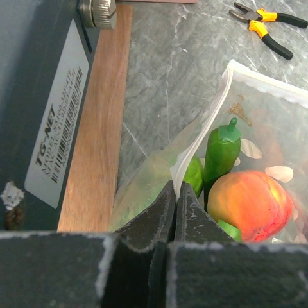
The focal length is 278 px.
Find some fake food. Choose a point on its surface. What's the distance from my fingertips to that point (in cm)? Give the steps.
Where the fingertips would meet: at (180, 188), depth ≈ 14.9 cm
Fake food: at (252, 202), depth ≈ 24.2 cm
Ahead = object depth - fingertip depth = 24.2 - 14.9 = 9.3 cm
Right of the fingertips ≈ 5.9 cm
Down from the fingertips ≈ 2.3 cm
Total distance = sqrt(ahead^2 + right^2 + down^2) = sqrt(9.3^2 + 5.9^2 + 2.3^2) = 11.3 cm
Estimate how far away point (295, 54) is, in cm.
47.5
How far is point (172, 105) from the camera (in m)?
0.414
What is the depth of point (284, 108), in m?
0.195
